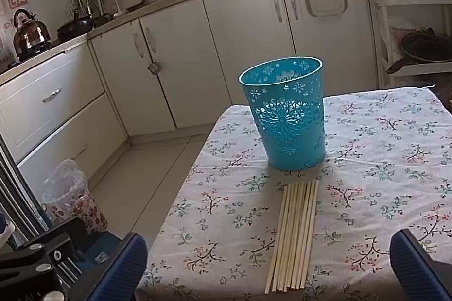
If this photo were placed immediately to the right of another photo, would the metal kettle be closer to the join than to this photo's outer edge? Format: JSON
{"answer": "yes"}
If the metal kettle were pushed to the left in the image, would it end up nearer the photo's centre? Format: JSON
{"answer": "no"}
